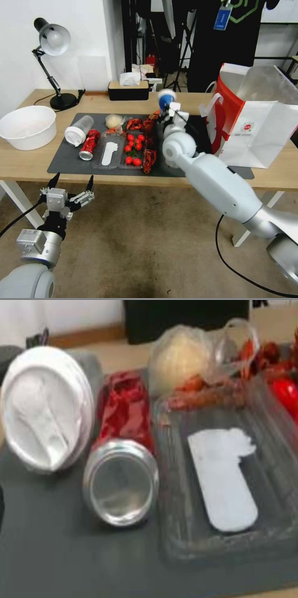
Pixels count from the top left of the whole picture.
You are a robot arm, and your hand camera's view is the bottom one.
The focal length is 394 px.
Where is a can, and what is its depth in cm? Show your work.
Location: (120, 464)
Edges: (82, 482), (158, 482)
Apparent span = 158 − 82 = 76 px
True span ≈ 5.4 cm
Distance from the camera = focal length × true span ÷ apparent span = 394 × 5.4 ÷ 76 = 28.0 cm
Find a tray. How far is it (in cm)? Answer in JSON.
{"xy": [225, 484], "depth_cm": 31.3}
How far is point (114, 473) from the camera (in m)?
0.280
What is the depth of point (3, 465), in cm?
40.9
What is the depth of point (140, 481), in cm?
28.1
